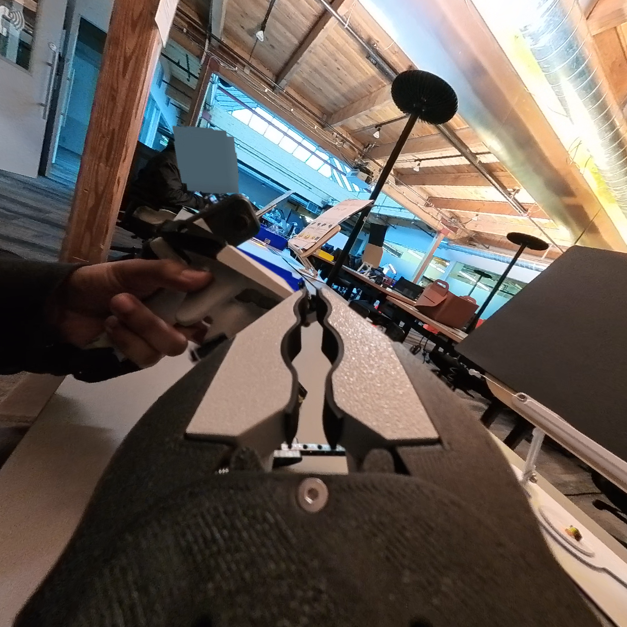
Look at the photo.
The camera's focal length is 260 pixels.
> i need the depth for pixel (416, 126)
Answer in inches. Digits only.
186.9
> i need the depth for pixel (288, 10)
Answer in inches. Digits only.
140.0
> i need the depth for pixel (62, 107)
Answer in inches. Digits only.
142.9
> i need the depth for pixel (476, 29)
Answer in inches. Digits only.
81.6
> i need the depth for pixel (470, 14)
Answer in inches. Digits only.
79.0
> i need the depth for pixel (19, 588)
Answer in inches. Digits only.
5.0
